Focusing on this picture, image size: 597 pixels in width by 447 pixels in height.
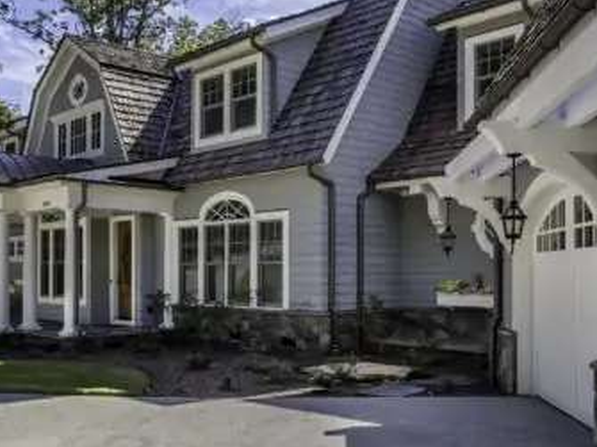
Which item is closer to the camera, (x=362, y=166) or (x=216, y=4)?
(x=362, y=166)

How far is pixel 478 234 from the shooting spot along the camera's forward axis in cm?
1098

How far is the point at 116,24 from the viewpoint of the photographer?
28.8 m

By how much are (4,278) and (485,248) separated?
34.2ft

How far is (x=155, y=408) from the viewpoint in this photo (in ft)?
32.6

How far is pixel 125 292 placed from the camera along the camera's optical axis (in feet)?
61.3

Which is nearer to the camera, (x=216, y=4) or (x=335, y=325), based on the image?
(x=335, y=325)

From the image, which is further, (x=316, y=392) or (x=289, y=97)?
(x=289, y=97)

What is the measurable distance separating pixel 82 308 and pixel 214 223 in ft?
13.5

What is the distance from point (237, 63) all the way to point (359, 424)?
345 inches

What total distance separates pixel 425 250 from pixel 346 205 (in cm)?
158

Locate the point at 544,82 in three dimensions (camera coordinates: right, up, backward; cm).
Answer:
(158, 90, -545)

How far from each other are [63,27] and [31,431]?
22.6 m

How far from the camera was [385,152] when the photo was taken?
1475cm

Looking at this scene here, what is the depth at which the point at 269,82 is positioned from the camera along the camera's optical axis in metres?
15.4

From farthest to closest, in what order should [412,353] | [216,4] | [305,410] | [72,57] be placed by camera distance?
[216,4], [72,57], [412,353], [305,410]

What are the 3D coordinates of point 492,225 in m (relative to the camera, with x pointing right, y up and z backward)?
(2.28, -0.02, -10.15)

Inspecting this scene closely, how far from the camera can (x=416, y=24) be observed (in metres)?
15.0

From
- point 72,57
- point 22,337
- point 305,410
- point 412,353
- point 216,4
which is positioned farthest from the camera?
point 216,4

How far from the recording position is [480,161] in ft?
28.3

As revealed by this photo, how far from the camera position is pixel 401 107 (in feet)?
49.1

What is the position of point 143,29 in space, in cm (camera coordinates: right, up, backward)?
(-517, 650, -2901)

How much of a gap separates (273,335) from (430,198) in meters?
3.92
